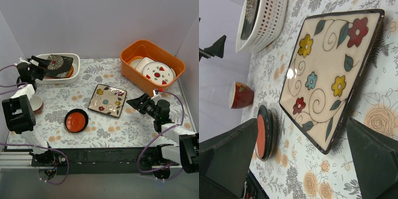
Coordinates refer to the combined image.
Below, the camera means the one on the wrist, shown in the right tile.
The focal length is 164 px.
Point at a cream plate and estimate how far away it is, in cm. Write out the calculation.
Position in the image: (332, 70)
Opposite edges: (301, 131), (346, 12)
Apparent span = √((346 - 301)² + (131 - 12)²) = 127 px
Actual span ≈ 21.2 cm
Distance from the camera = focal length × actual span / apparent span = 164 × 21.2 / 127 = 27.4 cm
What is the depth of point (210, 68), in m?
0.76
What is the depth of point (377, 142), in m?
0.09
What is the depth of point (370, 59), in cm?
22.1
